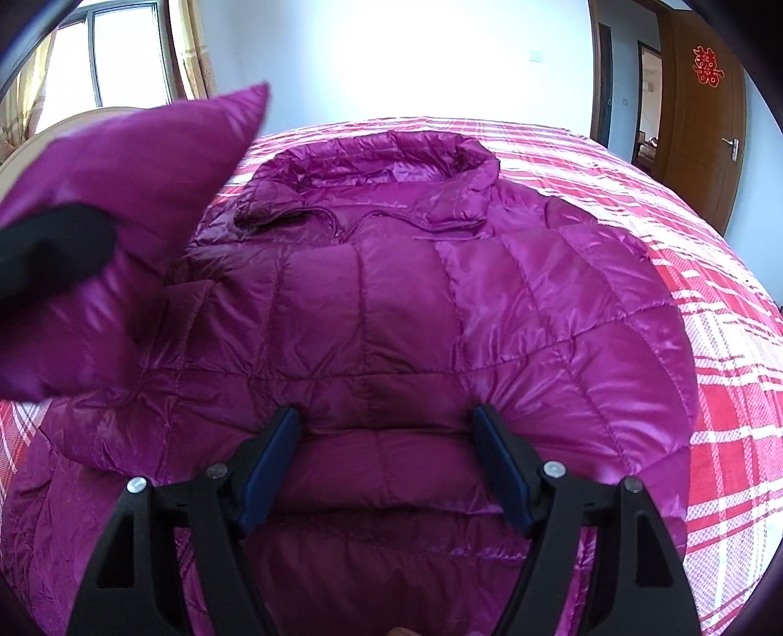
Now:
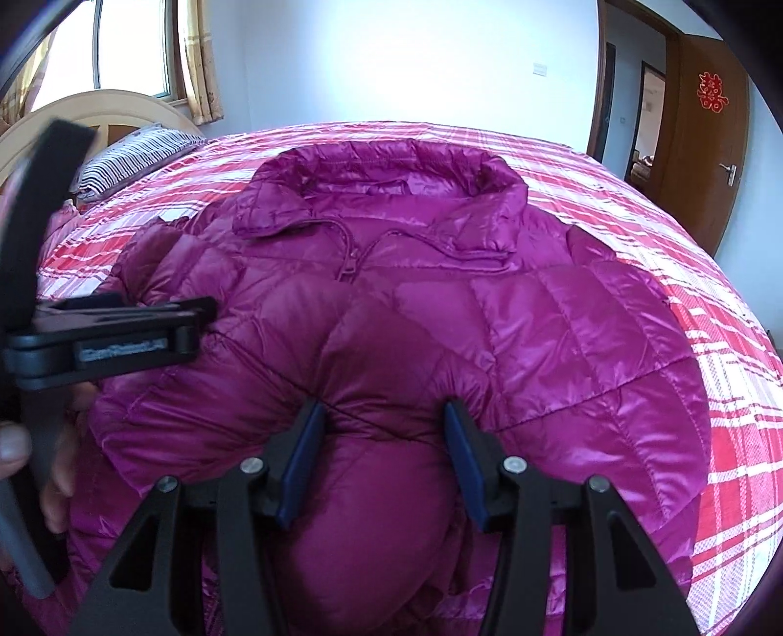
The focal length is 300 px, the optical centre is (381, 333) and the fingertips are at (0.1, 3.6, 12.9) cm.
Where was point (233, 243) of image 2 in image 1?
[234, 234]
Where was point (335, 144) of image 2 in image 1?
[324, 141]
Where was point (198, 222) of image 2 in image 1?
[204, 220]
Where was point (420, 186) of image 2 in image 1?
[404, 173]
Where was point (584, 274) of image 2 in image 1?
[550, 236]
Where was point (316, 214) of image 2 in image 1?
[308, 204]
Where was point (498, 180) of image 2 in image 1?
[472, 159]
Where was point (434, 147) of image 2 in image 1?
[411, 135]
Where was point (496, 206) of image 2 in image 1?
[467, 181]
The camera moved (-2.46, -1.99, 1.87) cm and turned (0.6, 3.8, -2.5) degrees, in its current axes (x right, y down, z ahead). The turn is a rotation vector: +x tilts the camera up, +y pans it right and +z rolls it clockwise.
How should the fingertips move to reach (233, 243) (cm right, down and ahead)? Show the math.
Same point in image 1: (234, 234)
Lens distortion: too large to triangulate
Depth by eye ≈ 19.4 cm
Right of the camera ≈ -10.9 cm
Down from the camera ≈ -6.6 cm
Offset = (right, down, depth) − fingertips = (-10.9, -6.6, 19.4) − (0.1, 3.6, 12.9) = (-11.0, -10.2, 6.5) cm
Between the fingers? no
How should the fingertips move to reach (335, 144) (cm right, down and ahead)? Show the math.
Same point in image 1: (324, 141)
Lens distortion: too large to triangulate
Depth by eye ≈ 24.2 cm
Right of the camera ≈ -4.4 cm
Down from the camera ≈ -18.1 cm
Offset = (right, down, depth) − fingertips = (-4.4, -18.1, 24.2) − (0.1, 3.6, 12.9) = (-4.5, -21.7, 11.3) cm
Between the fingers? no
